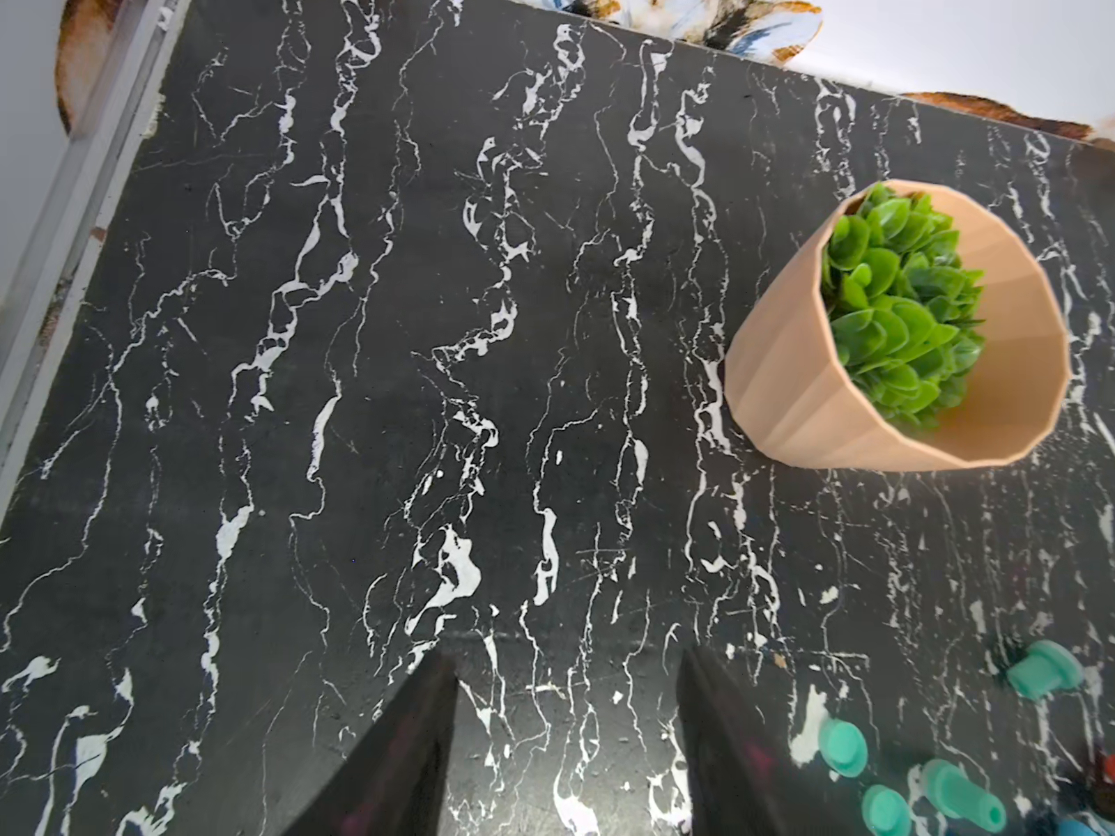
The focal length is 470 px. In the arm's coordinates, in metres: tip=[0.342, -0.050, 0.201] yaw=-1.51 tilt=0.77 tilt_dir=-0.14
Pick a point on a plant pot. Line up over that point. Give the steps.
Plant pot: pixel (803, 410)
Spot straight below the gripper: (514, 595)
Offset right in the picture ~ 0.134 m
Offset up in the picture ~ 0.085 m
Picture right, in the arm's axes = (cos(yaw), sin(yaw)) = (cos(-1.51), sin(-1.51)) = (0.061, -0.998)
Picture up, in the arm's axes = (-sin(yaw), cos(yaw)) = (0.998, 0.061)
Move = offset right * picture right + offset up * picture up = 0.134 * (0.061, -0.998) + 0.085 * (0.998, 0.061) = (0.093, -0.129) m
New position = tip + move = (0.342, -0.050) + (0.093, -0.129) = (0.435, -0.179) m
Length of the move = sqrt(0.093**2 + (-0.129)**2) = 0.159 m
Lined up to begin with (within 0.02 m)? 0.159 >= 0.02, so no
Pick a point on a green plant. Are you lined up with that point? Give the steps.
Green plant: pixel (900, 288)
Spot straight below the gripper: (514, 595)
Offset right in the picture ~ 0.157 m
Offset up in the picture ~ 0.126 m
Picture right, in the arm's axes = (cos(yaw), sin(yaw)) = (cos(-1.51), sin(-1.51)) = (0.061, -0.998)
Picture up, in the arm's axes = (-sin(yaw), cos(yaw)) = (0.998, 0.061)
Move = offset right * picture right + offset up * picture up = 0.157 * (0.061, -0.998) + 0.126 * (0.998, 0.061) = (0.135, -0.149) m
New position = tip + move = (0.342, -0.050) + (0.135, -0.149) = (0.477, -0.199) m
Length of the move = sqrt(0.135**2 + (-0.149)**2) = 0.201 m
Lined up (within 0.02 m)? 0.201 >= 0.02, so no
